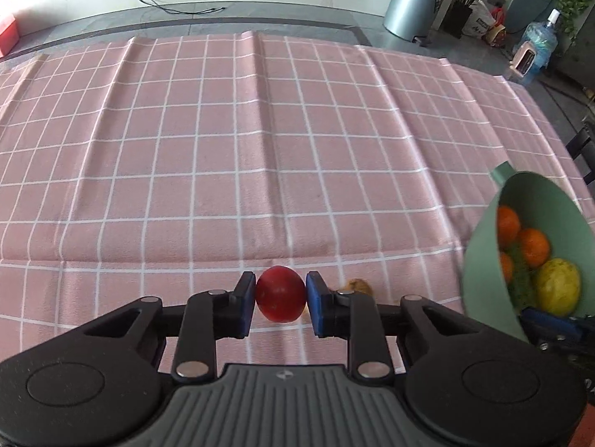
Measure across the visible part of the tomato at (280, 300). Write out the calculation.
Real size ≈ 2.7 cm
Opposite edges: (280, 266), (280, 323)
Size in pixels = 323 - 266 = 57 px
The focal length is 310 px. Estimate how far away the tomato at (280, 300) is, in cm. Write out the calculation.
Distance from the camera = focal length × real size / size in pixels = 310 × 2.7 / 57 = 14.7 cm
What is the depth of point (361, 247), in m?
0.252
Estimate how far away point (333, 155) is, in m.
0.302
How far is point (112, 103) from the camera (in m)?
0.300
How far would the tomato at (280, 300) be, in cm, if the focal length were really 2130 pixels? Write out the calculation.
Distance from the camera = focal length × real size / size in pixels = 2130 × 2.7 / 57 = 100.9 cm
